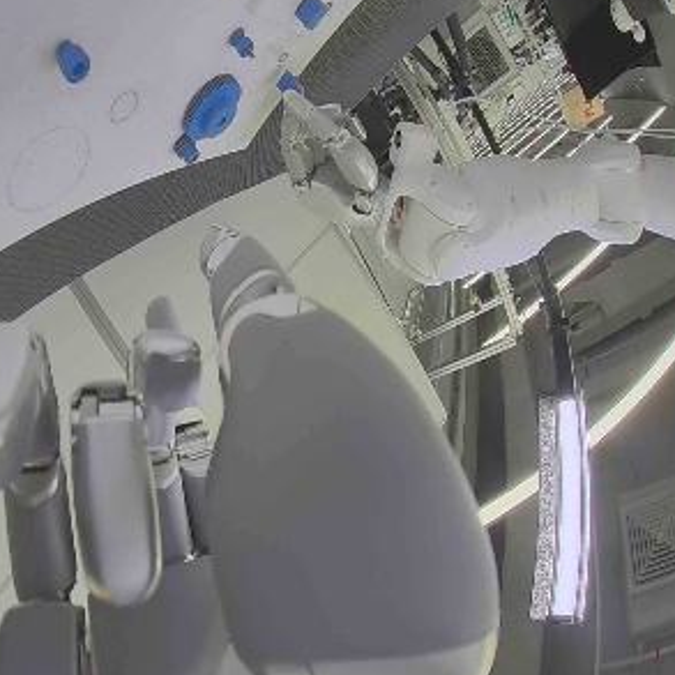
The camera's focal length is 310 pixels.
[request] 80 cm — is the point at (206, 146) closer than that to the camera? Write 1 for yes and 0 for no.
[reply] 1
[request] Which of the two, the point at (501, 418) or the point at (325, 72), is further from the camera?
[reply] Given the point at (501, 418) and the point at (325, 72), the farther one from the lens is the point at (501, 418).
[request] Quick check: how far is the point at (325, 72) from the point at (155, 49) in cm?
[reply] The straight-line distance between the point at (325, 72) and the point at (155, 49) is 32.1 cm.
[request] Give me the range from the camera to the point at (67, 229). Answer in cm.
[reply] The point at (67, 229) is at a depth of 21.0 cm.
